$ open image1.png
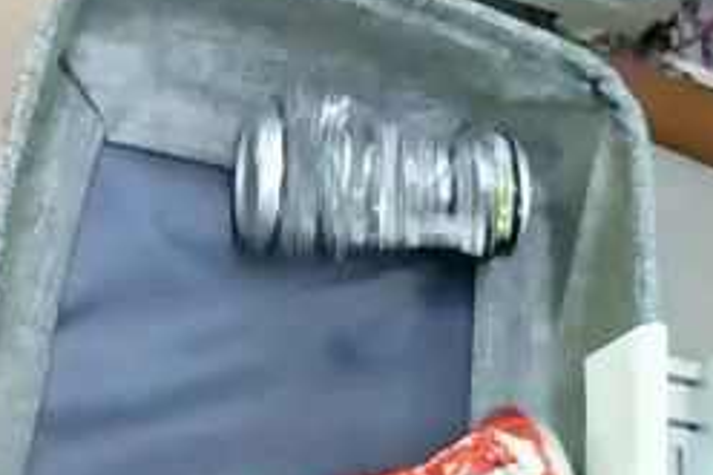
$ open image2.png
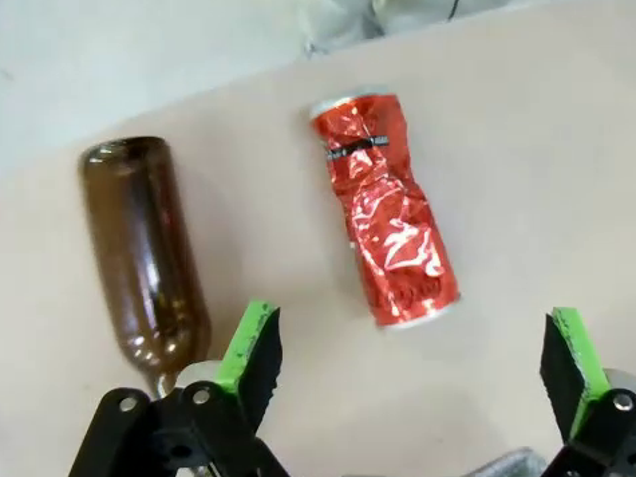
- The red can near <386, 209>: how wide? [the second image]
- ~4.3 cm
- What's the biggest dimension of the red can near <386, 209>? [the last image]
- ~11.9 cm
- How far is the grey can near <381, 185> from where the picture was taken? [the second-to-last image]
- ~41.7 cm
